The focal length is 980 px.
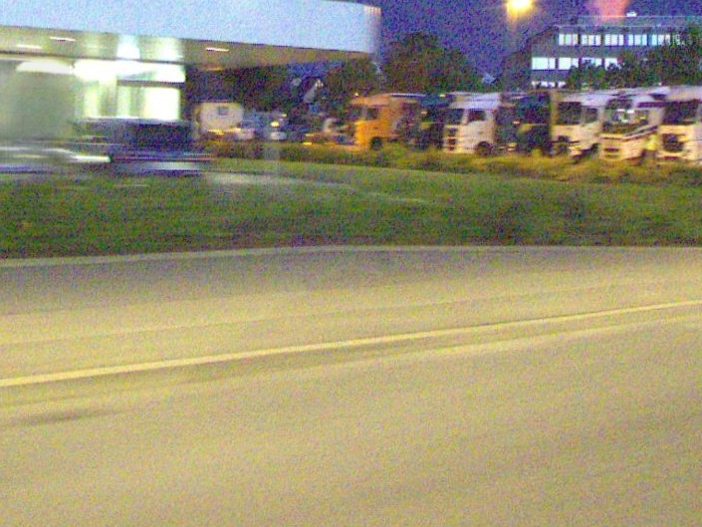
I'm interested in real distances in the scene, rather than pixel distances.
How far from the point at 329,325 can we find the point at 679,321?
3.75 metres

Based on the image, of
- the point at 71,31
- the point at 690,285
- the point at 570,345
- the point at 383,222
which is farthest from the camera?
the point at 71,31

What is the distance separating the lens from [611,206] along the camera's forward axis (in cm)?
1581

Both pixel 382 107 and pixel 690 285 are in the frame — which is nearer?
pixel 690 285

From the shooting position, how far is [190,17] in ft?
70.8

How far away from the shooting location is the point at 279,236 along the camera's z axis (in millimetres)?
13034

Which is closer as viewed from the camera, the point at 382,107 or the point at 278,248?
the point at 278,248

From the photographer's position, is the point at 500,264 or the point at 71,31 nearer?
the point at 500,264

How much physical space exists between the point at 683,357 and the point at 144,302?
455cm

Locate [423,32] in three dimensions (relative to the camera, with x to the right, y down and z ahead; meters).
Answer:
(5.48, -17.07, 75.48)

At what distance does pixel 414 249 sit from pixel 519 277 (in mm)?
2143

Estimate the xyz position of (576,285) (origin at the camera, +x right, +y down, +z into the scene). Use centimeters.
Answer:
(242, 20, 1135)

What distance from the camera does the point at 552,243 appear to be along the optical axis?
48.4 ft

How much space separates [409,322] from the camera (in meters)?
8.74

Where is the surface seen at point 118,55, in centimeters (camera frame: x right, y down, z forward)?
(-655, -564, 2679)

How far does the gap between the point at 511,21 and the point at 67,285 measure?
27208 mm

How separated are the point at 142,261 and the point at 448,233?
485 centimetres

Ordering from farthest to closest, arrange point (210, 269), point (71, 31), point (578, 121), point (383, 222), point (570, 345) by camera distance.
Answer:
point (578, 121) > point (71, 31) > point (383, 222) > point (210, 269) > point (570, 345)

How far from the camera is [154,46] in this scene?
23459mm

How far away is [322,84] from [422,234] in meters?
60.4

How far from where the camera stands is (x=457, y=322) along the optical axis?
889cm

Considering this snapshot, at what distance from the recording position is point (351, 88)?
238 ft

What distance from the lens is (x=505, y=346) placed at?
863cm
